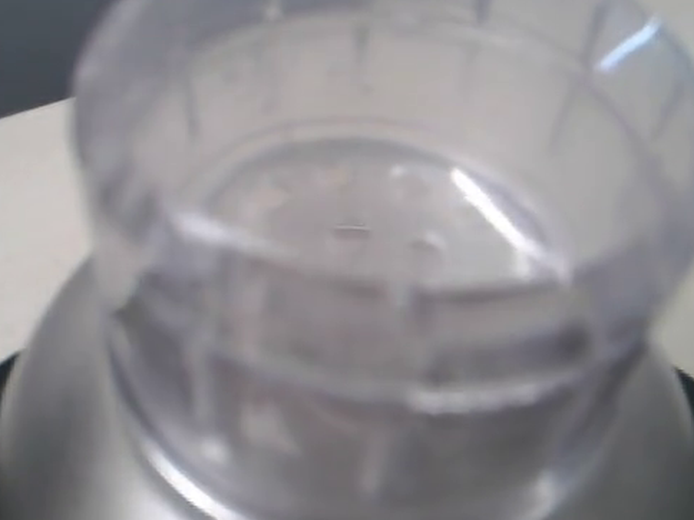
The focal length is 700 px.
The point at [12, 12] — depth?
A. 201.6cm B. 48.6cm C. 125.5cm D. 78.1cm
D

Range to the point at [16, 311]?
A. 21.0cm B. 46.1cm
B

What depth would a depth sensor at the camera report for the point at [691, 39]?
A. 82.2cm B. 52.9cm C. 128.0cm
A

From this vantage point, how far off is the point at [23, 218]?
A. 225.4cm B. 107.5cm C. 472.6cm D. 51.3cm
D

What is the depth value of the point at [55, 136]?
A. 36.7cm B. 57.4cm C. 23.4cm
B

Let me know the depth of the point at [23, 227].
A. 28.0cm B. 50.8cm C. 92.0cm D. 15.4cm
B

